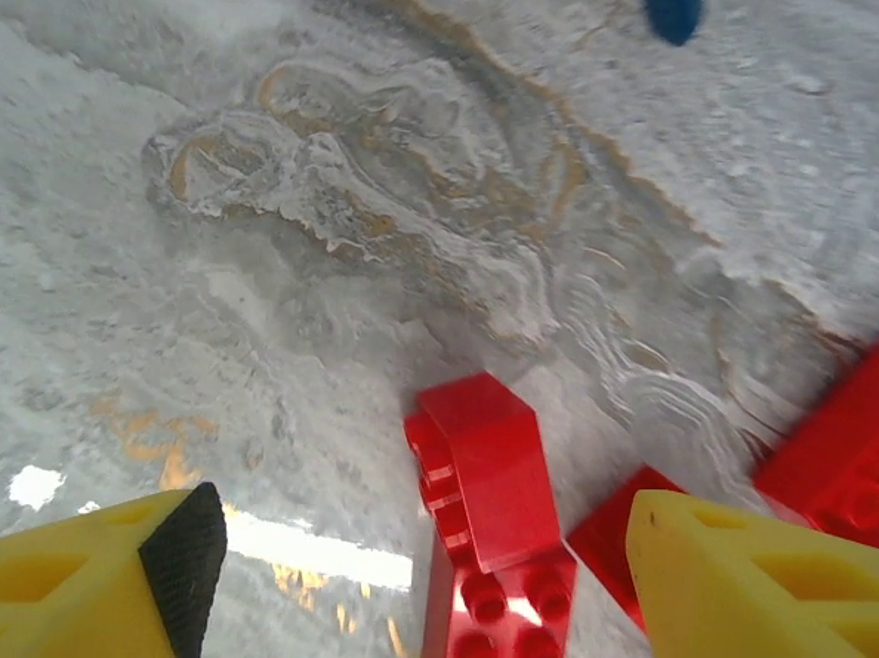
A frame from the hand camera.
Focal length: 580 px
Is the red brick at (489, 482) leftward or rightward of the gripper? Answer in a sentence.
Relative to the gripper, the red brick at (489, 482) is on the right.
